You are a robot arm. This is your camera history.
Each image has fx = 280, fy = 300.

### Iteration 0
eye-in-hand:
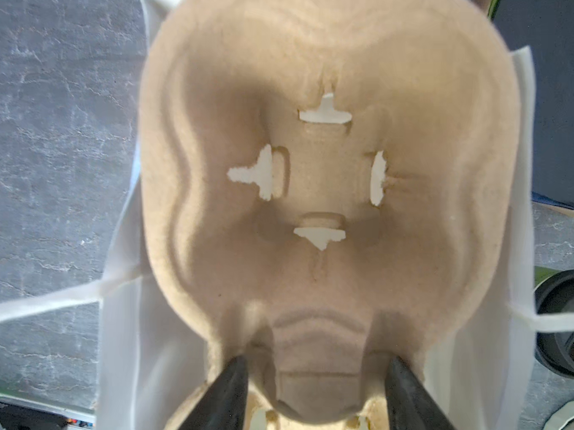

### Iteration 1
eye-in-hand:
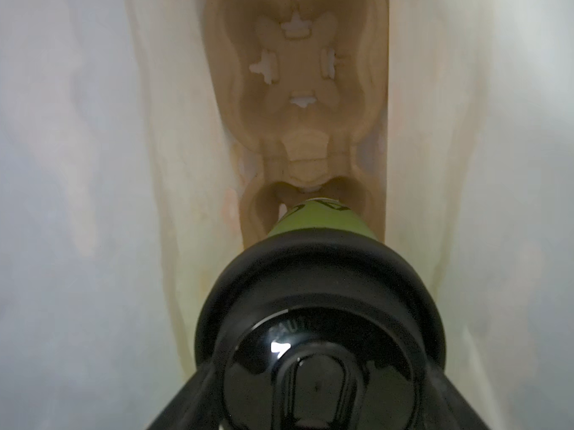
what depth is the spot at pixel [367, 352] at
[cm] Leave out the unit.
8.1
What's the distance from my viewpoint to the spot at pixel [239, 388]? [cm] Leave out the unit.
9.0
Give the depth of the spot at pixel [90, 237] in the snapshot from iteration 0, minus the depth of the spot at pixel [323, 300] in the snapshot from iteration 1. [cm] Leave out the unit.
29.8
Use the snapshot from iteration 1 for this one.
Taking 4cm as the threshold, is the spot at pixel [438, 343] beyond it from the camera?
yes
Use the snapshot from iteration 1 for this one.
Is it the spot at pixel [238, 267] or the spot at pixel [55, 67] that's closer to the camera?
spot at pixel [238, 267]
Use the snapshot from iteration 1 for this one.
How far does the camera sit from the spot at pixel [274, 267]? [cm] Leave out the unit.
9.3
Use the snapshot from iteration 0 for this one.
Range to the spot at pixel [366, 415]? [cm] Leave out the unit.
9.3
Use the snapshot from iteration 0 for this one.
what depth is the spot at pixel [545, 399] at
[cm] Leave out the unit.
33.6
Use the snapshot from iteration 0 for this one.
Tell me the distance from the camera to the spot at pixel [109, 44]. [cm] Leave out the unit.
36.0
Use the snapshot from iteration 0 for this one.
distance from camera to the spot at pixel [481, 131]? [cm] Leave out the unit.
7.3
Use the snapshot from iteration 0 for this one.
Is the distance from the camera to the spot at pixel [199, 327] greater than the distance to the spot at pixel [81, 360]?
no
